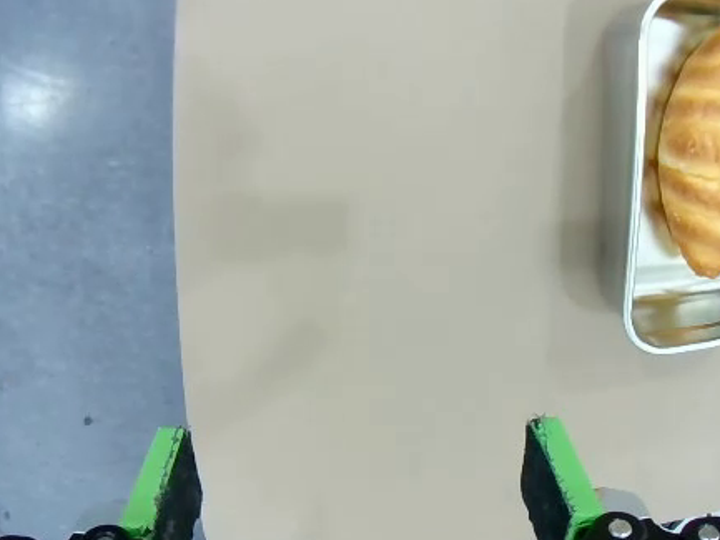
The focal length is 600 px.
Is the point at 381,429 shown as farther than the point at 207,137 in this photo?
Yes

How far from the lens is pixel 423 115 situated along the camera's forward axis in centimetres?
30.0

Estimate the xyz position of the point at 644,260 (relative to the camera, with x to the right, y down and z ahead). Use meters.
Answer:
(0.169, -0.006, 0.333)

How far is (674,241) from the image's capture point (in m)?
0.31

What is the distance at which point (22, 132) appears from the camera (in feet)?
3.62

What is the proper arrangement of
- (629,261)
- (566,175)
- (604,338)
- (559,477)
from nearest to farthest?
(559,477) < (629,261) < (566,175) < (604,338)

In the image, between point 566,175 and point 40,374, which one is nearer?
point 566,175

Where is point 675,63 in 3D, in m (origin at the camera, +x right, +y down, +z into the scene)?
(0.175, -0.116, 0.292)

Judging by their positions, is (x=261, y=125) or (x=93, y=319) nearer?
(x=261, y=125)

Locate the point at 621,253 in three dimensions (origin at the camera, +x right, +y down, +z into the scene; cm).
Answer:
(14.5, -1.0, 31.5)

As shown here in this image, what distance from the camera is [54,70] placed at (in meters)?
1.07

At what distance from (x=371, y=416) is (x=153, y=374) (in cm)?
106.6

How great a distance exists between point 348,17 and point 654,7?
0.15 metres

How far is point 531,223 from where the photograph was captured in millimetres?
323

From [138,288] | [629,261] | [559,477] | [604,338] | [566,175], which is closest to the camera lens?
[559,477]

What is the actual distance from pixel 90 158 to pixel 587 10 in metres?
1.08

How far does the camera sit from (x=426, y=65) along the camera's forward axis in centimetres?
29.1

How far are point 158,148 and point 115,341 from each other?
446 mm

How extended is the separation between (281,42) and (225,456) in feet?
0.82

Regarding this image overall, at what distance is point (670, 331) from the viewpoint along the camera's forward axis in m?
0.32

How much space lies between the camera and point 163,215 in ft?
3.88

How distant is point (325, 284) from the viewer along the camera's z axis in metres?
0.33

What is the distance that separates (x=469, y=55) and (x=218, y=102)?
0.423 feet
